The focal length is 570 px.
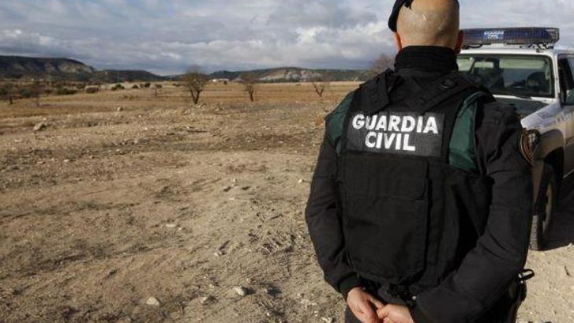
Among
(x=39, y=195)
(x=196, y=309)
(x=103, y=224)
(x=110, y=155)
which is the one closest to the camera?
(x=196, y=309)

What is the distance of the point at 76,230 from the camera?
562 centimetres

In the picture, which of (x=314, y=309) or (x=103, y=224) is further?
(x=103, y=224)

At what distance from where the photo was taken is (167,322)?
3.82 metres

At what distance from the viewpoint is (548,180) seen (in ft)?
16.5

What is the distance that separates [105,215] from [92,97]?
44.9 metres

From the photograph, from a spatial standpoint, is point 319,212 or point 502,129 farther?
point 319,212

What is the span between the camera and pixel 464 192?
164cm

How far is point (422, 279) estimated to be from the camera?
5.71 feet

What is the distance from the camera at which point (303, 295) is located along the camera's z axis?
169 inches

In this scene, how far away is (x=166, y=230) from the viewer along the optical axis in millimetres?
5614

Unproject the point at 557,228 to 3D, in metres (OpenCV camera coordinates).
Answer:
(2.87, 0.71, 5.96)

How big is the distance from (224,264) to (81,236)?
1.57 m

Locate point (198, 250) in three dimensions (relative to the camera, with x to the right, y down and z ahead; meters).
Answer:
(-0.77, 0.78, 5.02)

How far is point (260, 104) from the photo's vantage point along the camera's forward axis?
24.0 meters

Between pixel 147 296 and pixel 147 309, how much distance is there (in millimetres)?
191

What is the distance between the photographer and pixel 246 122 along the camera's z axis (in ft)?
52.9

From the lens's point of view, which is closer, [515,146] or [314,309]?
[515,146]

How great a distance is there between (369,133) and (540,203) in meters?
3.68

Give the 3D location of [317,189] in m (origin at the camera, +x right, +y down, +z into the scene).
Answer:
(0.11, 0.10, 2.01)

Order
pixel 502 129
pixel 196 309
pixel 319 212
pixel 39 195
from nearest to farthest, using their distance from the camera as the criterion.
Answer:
pixel 502 129 → pixel 319 212 → pixel 196 309 → pixel 39 195

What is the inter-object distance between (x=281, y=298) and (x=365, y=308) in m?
2.49

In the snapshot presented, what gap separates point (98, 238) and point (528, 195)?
4.55m
